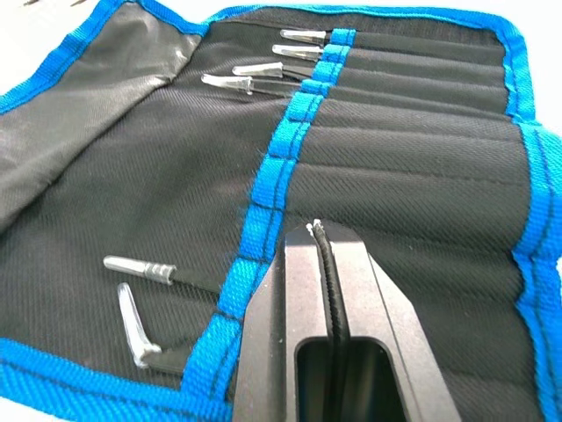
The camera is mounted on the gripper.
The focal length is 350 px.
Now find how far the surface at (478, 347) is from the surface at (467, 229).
3.3 centimetres
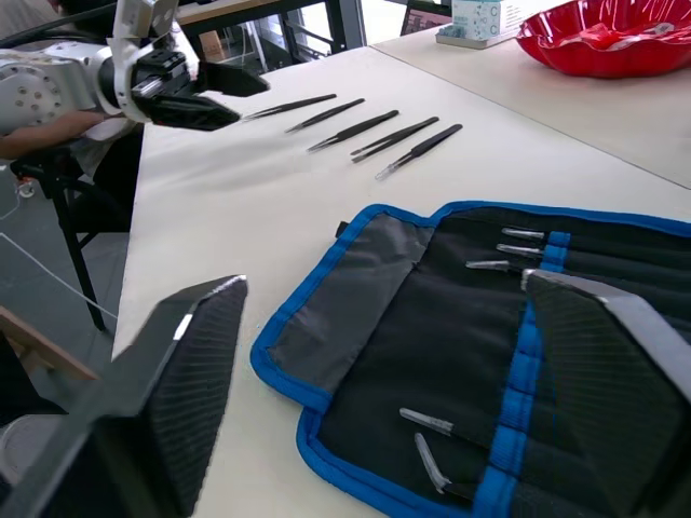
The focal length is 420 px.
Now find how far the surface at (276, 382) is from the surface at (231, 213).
20.3 centimetres
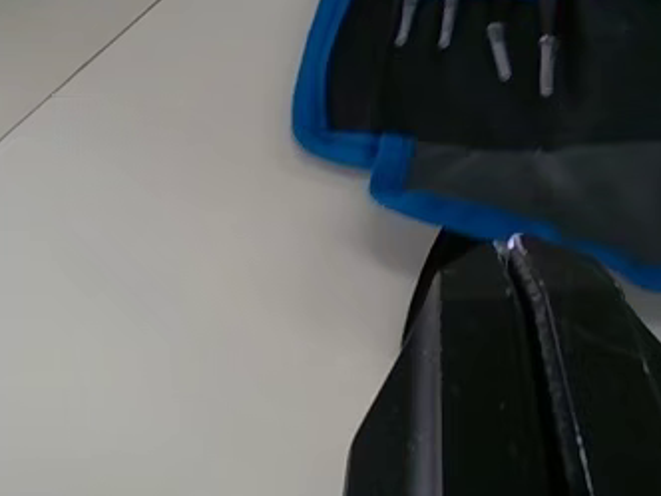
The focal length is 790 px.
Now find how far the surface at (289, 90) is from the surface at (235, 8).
5.1 centimetres
